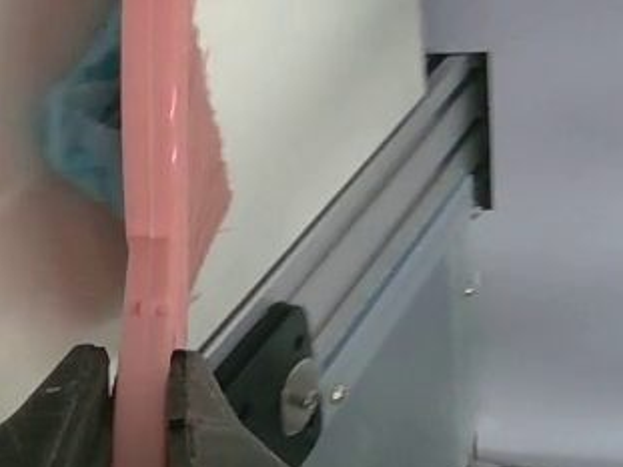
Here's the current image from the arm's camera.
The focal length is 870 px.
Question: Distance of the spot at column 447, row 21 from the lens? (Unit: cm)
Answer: 46.0 centimeters

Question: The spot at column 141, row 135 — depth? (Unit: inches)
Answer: 5.7 inches

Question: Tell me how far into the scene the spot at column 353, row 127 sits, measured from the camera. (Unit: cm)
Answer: 35.7 centimeters

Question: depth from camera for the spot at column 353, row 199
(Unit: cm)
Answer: 37.2 centimeters

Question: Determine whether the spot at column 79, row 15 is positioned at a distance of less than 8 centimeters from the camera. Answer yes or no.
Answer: no

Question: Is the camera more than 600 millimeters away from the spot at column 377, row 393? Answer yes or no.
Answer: no

